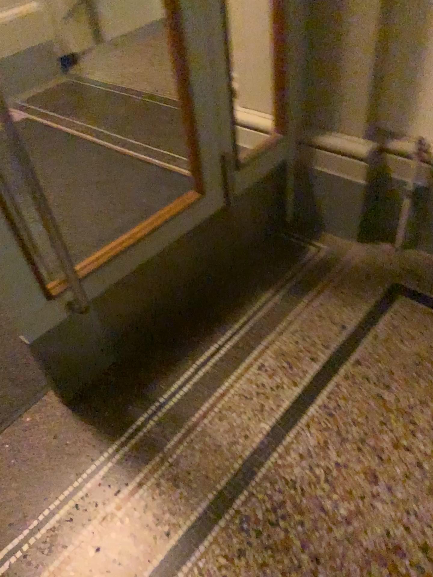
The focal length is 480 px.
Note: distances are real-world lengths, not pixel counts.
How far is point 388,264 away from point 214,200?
730mm

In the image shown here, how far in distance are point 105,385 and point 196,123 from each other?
914 millimetres

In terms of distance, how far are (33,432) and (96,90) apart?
2839mm

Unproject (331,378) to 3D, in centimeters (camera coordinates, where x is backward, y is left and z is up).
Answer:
(-155, -37, -31)

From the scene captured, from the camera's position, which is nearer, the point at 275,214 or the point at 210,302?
the point at 210,302

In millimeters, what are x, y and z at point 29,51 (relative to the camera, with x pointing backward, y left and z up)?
(-3617, 1404, 1740)

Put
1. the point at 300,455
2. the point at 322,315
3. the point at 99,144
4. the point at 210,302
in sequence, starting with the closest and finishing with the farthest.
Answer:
the point at 300,455
the point at 322,315
the point at 210,302
the point at 99,144

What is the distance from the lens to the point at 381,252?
193 cm

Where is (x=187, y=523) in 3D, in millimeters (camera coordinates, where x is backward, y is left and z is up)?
(-1270, 75, -637)

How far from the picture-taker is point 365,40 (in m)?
1.58

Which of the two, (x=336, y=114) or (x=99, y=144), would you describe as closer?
(x=336, y=114)

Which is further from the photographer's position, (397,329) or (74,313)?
(397,329)

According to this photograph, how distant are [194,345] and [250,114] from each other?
1018 millimetres

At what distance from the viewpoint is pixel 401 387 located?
1495 mm

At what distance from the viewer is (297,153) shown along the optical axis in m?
1.96

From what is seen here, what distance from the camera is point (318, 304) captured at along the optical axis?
5.87 feet

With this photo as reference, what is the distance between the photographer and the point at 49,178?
266cm

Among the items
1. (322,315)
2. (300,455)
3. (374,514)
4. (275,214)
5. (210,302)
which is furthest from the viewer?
(275,214)

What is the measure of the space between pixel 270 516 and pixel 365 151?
1289mm

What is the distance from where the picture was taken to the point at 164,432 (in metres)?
1.47

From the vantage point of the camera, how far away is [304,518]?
1255 millimetres

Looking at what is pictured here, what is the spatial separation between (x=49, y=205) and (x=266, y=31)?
137cm

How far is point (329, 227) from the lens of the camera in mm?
2043
